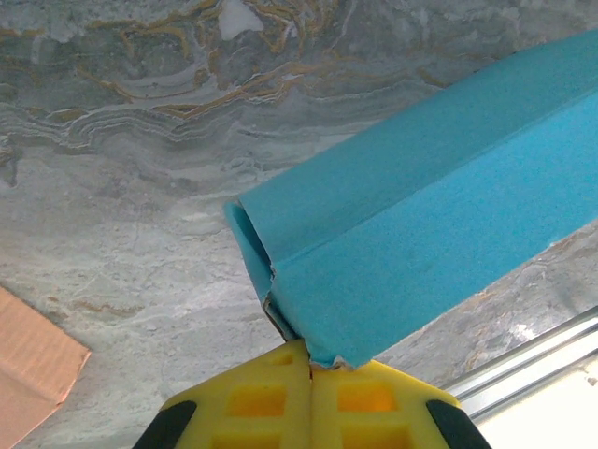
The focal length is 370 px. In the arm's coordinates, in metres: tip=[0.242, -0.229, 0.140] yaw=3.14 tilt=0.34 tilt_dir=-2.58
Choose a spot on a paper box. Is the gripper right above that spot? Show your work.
Paper box: at (377, 234)
Going straight down, the gripper lands at: (245, 229)
Error right in the image ≈ 0.017 m
Error up in the image ≈ 0.033 m
Image right, in the arm's axes = (cos(yaw), sin(yaw)) = (cos(3.14), sin(3.14)) = (-1.000, 0.002)
Image up, in the arm's axes = (-sin(yaw), cos(yaw)) = (-0.002, -1.000)
Move = error right × image right + error up × image up = 0.017 × (-1.000, 0.002) + 0.033 × (-0.002, -1.000) = (-0.017, -0.033) m
Goal = tip + move = (0.242, -0.229) + (-0.017, -0.033) = (0.225, -0.262) m
Length of the move = √((-0.017)² + (-0.033)²) = 0.037 m
Lined up (within 0.02 m)? 0.037 ≥ 0.02, so no
